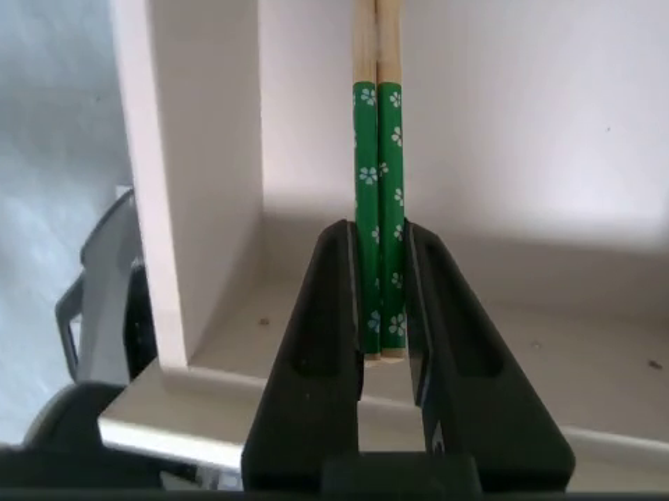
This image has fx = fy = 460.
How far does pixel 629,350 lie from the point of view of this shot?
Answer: Looks like 0.303 m.
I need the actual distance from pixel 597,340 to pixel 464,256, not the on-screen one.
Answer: Best guess: 0.108 m.
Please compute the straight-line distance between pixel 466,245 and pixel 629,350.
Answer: 0.130 m or so.
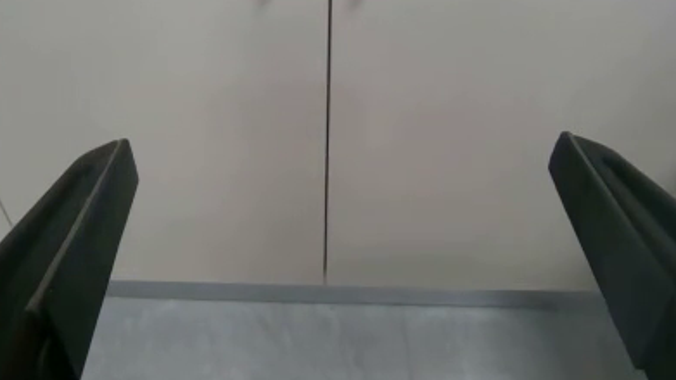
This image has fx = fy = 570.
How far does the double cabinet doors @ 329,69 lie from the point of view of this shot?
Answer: Looks like 0.476 m.
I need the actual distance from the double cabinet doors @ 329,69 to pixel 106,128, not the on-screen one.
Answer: Best guess: 0.215 m.
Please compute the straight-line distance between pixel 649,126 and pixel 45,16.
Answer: 0.526 m or so.
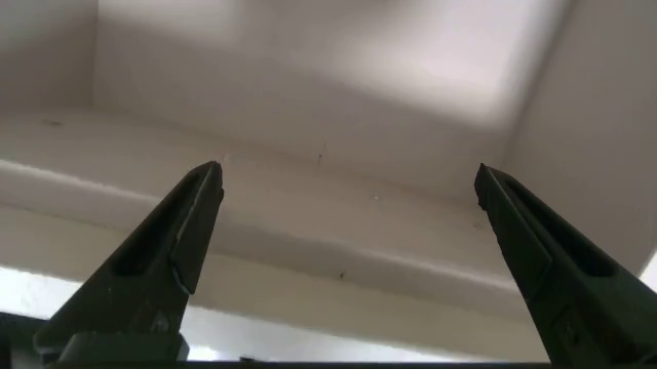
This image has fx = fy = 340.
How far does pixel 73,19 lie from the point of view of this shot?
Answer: Looks like 0.202 m.
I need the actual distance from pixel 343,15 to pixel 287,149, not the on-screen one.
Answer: Best guess: 0.095 m.
